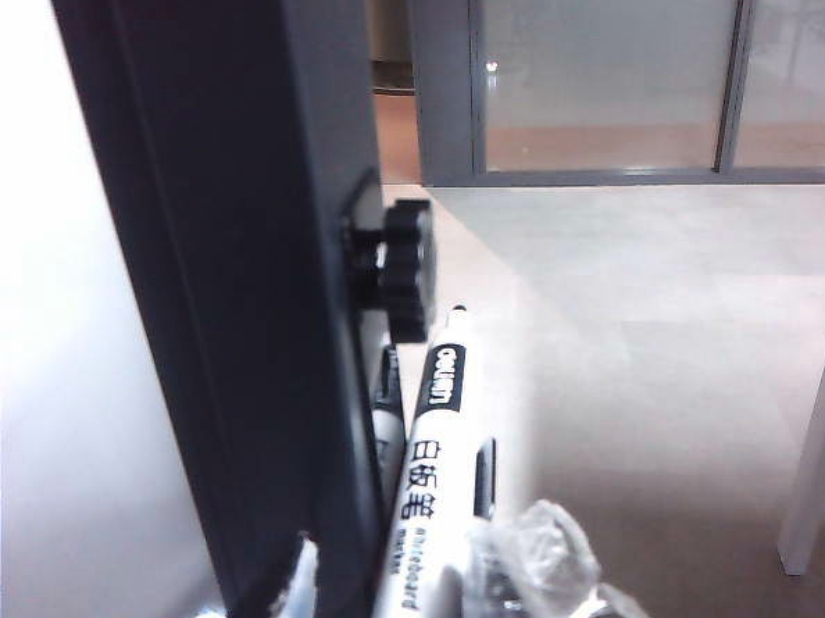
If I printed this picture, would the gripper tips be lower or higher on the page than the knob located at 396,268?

Lower.

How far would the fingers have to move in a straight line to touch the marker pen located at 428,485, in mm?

14 mm.

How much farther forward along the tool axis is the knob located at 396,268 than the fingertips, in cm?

1.4 cm.

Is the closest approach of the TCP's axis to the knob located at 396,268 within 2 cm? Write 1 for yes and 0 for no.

0

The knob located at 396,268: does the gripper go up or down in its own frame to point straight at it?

Up.

